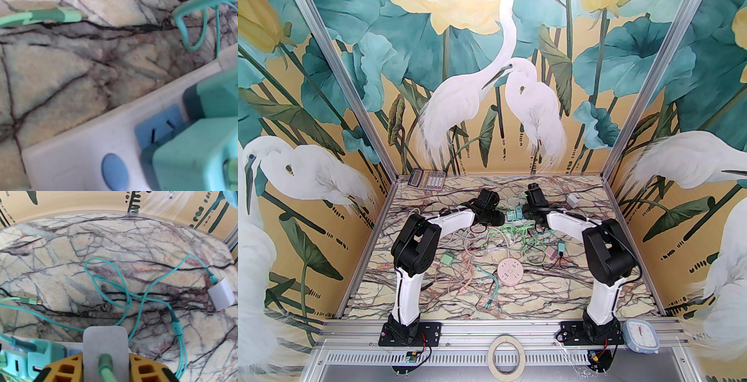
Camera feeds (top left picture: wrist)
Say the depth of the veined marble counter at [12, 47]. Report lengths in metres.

0.108 metres.

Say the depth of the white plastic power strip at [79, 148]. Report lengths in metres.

0.094 metres.

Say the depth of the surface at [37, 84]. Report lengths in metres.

0.115 metres.

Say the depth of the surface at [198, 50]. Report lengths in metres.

0.187 metres.

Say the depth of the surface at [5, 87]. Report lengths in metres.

0.106 metres.

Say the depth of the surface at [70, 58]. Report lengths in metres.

0.125 metres.

